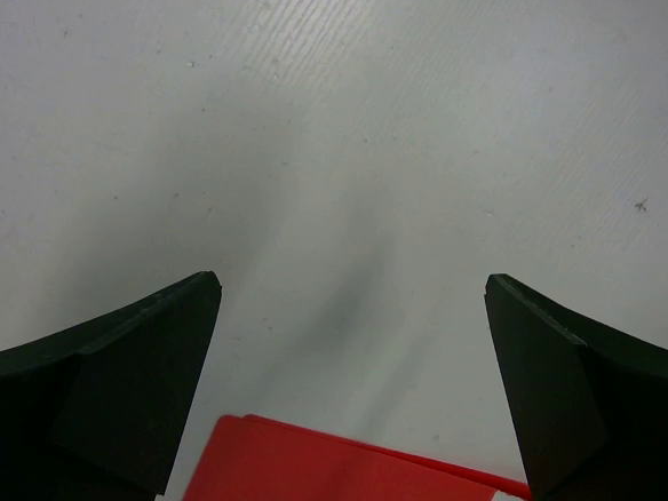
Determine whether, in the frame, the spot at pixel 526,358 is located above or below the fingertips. below
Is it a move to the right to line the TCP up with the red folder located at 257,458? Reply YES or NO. NO
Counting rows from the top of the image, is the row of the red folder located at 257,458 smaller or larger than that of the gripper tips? larger
